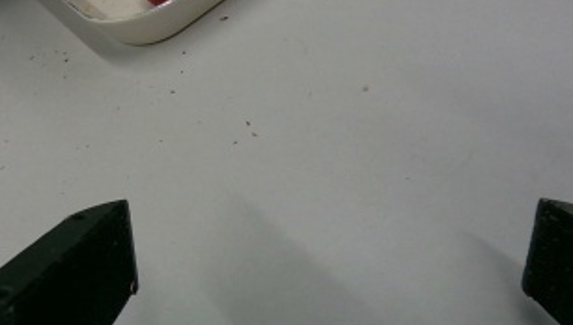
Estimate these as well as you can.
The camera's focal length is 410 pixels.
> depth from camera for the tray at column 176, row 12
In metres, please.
around 0.18 metres
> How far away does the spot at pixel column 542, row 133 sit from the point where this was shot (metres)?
around 0.12 metres
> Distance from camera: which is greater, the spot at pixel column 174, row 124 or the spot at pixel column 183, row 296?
the spot at pixel column 174, row 124
